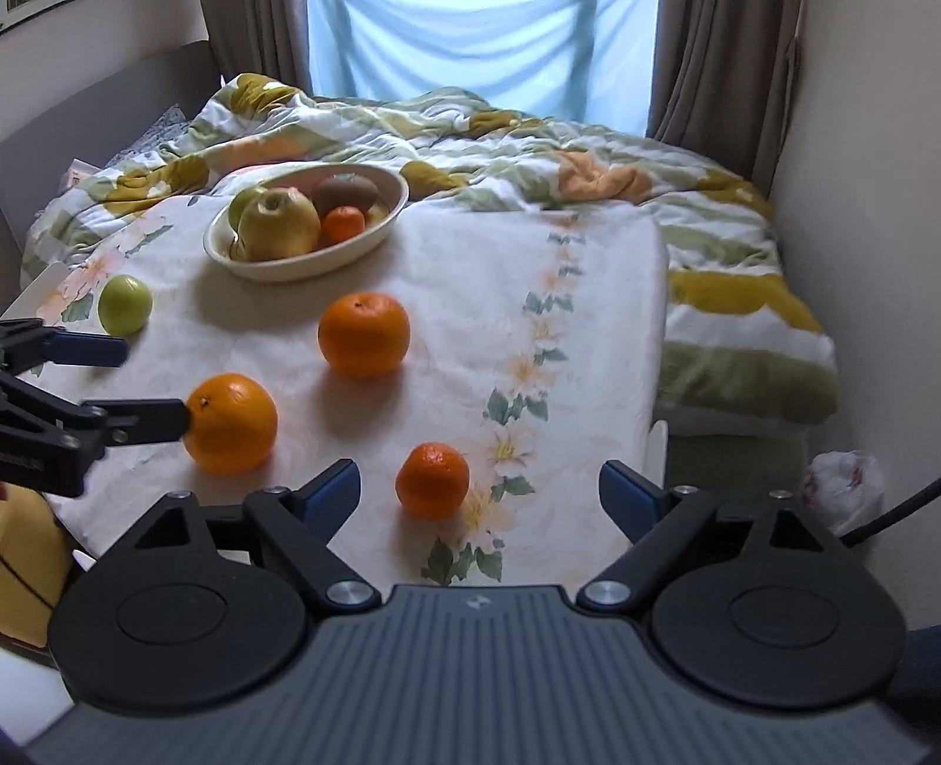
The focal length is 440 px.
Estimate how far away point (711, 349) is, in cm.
43.9
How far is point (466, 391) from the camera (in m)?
0.258
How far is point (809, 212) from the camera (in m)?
0.769
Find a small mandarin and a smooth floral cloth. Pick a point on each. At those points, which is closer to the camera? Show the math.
Small mandarin: at (433, 480), depth ~ 18.8 cm
Smooth floral cloth: at (594, 278), depth ~ 33.0 cm
Compare the depths: 18.8 < 33.0
Closer: small mandarin
